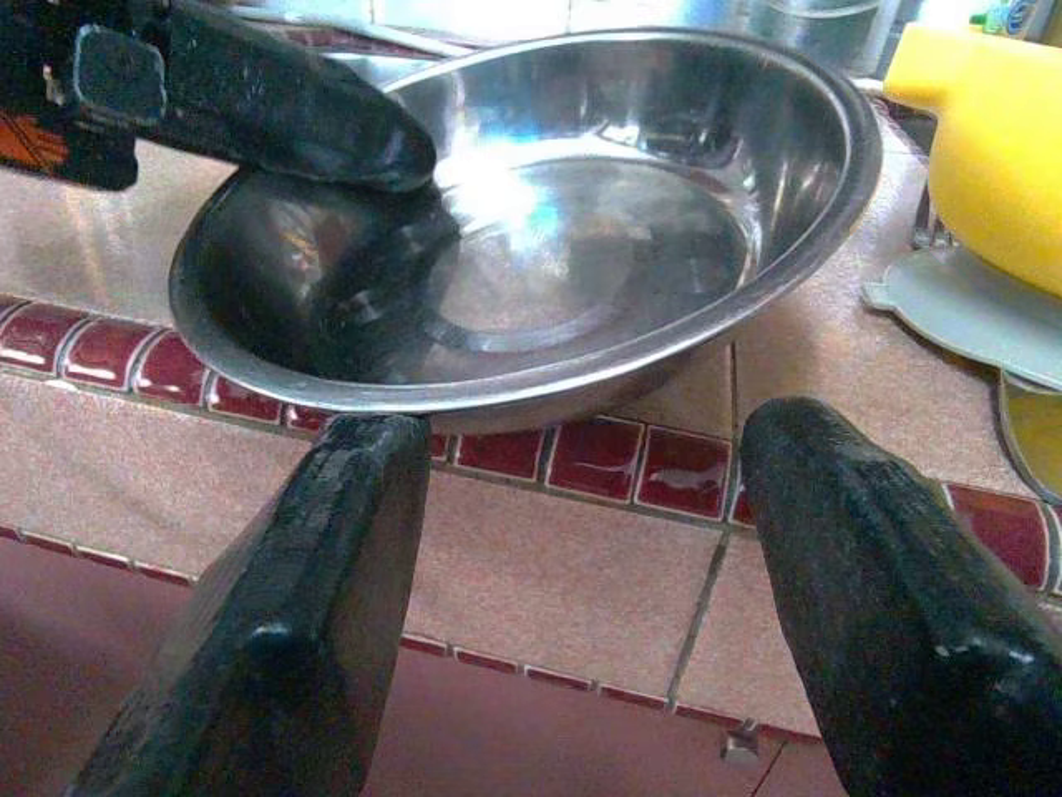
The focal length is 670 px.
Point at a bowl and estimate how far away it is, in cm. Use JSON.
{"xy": [581, 215], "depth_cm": 19.7}
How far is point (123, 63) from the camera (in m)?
0.123
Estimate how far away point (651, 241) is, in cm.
18.3
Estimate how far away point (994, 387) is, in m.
0.165
